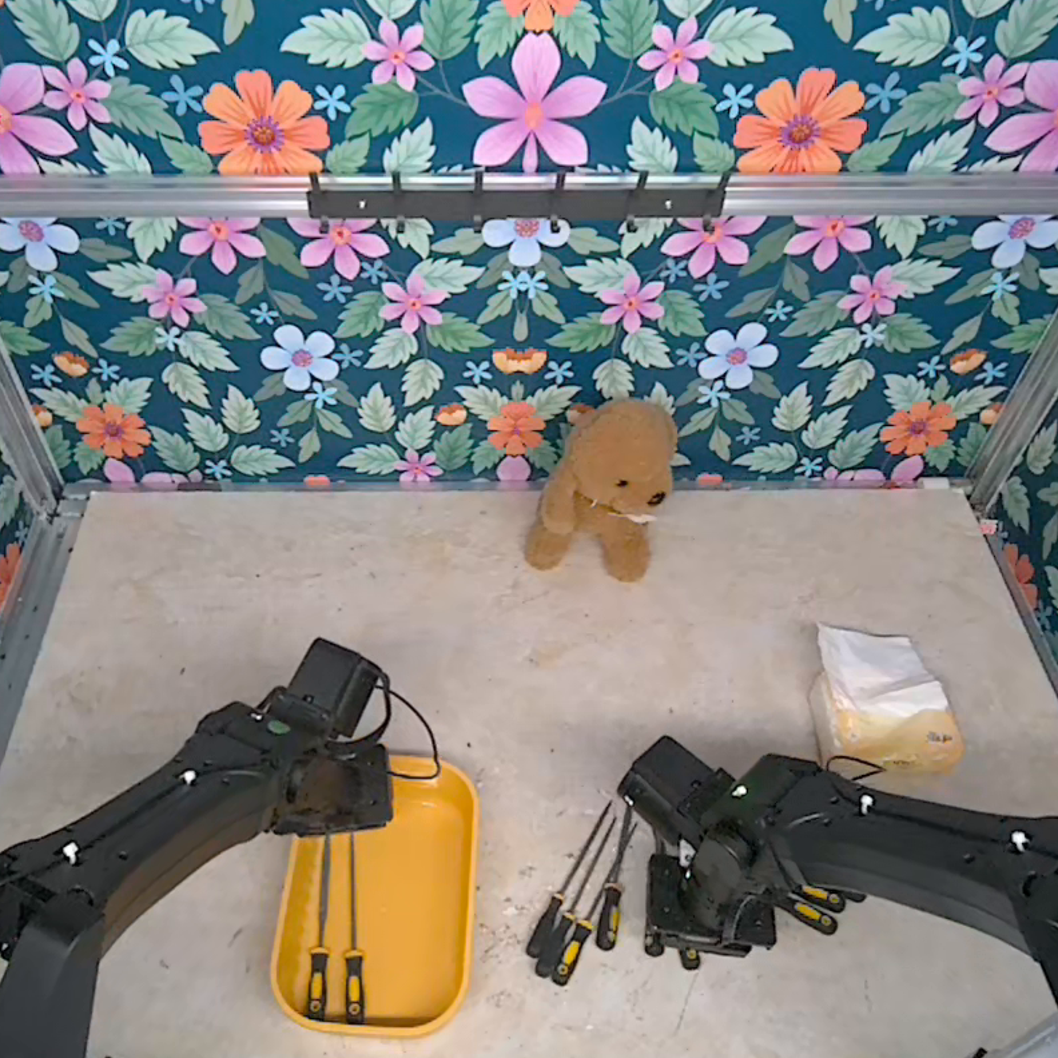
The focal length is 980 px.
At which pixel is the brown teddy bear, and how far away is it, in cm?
(611, 481), 101.8 cm
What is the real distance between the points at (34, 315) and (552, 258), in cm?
56.9
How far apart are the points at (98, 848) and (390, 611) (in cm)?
62.8
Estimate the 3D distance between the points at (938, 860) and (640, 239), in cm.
70.1
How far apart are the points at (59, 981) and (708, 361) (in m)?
0.93
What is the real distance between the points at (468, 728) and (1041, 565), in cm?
71.6
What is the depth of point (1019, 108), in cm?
90.4
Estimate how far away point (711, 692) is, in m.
1.04
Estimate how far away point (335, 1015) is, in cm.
83.2
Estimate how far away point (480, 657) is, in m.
1.08
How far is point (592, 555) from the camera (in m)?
1.15
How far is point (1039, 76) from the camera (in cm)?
88.4
